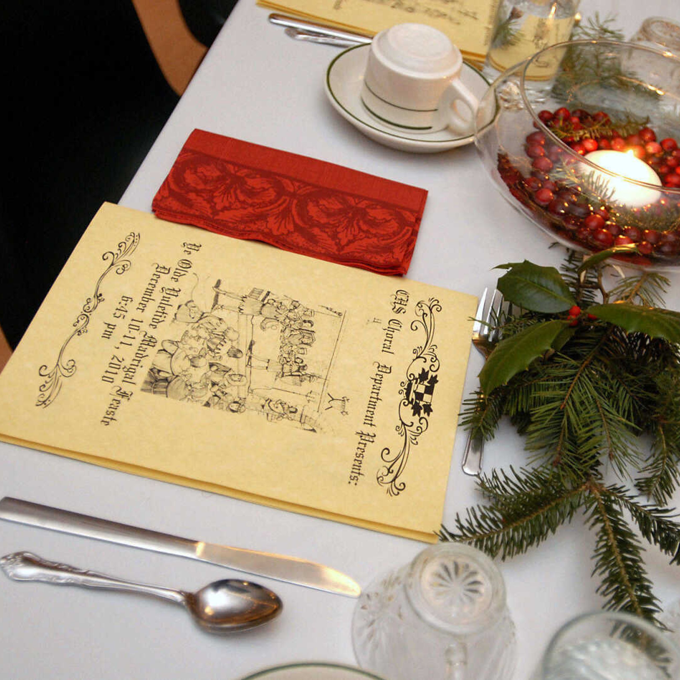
Question: How long is the red cloth napkin at [293, 202] physically?
Answer: Approx. 7.2 inches

Question: How long does the cream paper menu at [243, 373] measure from end to end?
Answer: Approx. 10.7 inches

Question: Which is closer to the camera if you compare the silver fork at [484, 345] and the silver knife at [180, 545]?
Answer: The silver knife

Question: Is the cream paper menu at [243, 373] farther from the camera than the red cloth napkin at [293, 202], or is it the other way around?
Answer: The red cloth napkin

